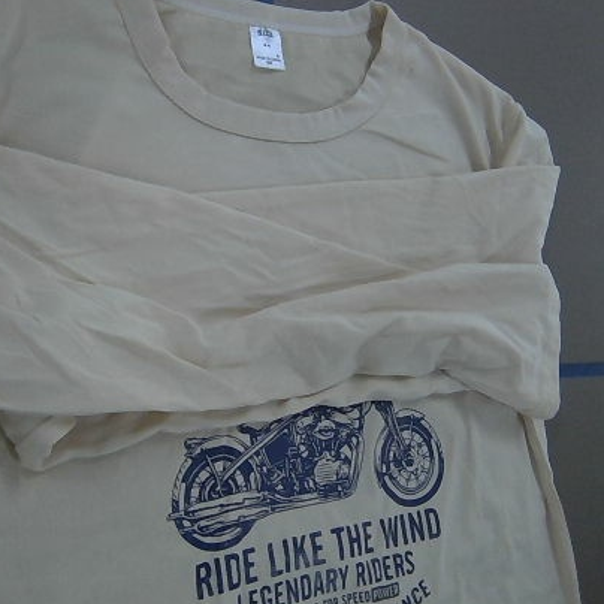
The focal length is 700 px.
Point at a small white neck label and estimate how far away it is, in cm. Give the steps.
Position in the image: (266, 39)
Edges: (263, 27), (270, 68)
Size in pixels = √((270 - 263)² + (68 - 27)²) = 42 px
Actual size ≈ 2.5 cm
Depth = focal length · actual size / size in pixels = 700 · 2.5 / 42 = 41.7 cm
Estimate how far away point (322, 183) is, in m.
0.41
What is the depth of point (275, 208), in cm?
39.0
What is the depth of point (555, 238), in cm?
50.3
